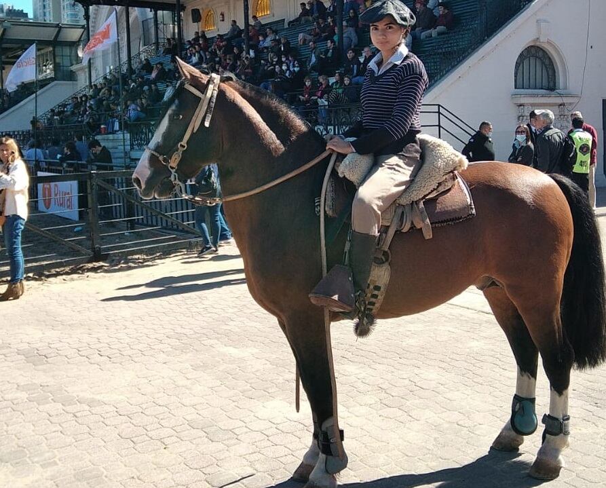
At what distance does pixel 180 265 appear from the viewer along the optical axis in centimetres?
1135

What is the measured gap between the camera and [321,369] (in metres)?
4.01

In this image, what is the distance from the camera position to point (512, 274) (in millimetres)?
4184

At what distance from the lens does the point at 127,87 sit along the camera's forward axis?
31219 mm

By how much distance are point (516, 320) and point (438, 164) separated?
4.35 feet

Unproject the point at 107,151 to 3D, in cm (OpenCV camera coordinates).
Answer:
(-509, -241, 1758)

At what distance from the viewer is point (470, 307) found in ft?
26.5

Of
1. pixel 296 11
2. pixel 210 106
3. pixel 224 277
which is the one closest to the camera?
pixel 210 106

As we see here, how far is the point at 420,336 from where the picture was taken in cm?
697

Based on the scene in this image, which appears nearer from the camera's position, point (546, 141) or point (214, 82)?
point (214, 82)

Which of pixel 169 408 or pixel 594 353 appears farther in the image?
pixel 169 408

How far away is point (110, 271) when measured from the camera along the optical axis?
11.0 metres

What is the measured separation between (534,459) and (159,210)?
10.6 metres

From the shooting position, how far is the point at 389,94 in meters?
4.00

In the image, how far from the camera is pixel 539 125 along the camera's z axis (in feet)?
35.6

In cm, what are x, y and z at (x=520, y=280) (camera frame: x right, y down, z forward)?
(135, 23, 417)

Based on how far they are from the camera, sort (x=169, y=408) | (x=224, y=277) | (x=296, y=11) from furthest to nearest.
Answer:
(x=296, y=11)
(x=224, y=277)
(x=169, y=408)

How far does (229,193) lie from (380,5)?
144 cm

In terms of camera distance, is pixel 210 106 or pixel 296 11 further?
pixel 296 11

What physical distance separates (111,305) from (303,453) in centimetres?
506

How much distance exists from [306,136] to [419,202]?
81cm

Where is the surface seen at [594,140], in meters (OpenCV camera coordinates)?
(5.43, -1.93, 12.55)

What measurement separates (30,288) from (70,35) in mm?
40858
